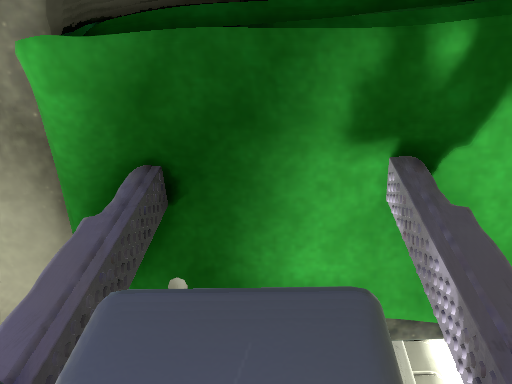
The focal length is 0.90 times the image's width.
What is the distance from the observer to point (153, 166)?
16.7 cm

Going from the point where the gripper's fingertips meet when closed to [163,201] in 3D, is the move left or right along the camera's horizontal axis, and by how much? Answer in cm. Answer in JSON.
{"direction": "left", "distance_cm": 4.1}

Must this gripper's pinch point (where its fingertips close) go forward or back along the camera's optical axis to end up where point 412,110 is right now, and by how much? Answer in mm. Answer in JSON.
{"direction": "back", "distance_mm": 20}

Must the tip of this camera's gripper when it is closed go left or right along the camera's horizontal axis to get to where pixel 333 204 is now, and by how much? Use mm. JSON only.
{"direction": "right", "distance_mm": 21}

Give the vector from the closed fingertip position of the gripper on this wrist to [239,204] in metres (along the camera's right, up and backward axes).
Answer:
(-0.013, -0.008, 0.000)

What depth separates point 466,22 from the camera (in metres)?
0.135

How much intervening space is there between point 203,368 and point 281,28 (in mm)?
116

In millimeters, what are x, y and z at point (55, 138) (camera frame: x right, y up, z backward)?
(-69, 18, -158)

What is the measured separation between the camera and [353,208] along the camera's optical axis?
0.169 meters

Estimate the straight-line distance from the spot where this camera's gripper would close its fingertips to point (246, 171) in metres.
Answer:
0.012

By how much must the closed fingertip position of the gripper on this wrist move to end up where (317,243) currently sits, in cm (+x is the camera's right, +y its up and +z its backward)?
(1.6, -2.3, -0.4)

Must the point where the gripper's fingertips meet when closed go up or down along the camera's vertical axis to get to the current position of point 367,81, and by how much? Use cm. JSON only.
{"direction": "up", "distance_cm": 3.1}

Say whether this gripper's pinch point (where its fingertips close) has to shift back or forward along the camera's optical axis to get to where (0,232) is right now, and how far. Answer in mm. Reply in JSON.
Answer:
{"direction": "forward", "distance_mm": 36}

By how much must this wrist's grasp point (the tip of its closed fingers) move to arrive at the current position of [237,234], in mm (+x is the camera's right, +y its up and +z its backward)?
(-14, -20, -5)

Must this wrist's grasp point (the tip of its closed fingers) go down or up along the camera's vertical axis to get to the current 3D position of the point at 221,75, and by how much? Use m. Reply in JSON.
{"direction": "up", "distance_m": 0.033}

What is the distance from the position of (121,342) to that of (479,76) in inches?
5.35

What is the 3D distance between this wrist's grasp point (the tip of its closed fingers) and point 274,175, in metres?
0.006

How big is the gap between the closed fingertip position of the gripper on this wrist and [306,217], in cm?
1.8

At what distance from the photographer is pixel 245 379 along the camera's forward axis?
39mm

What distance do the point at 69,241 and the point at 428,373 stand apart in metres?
0.827
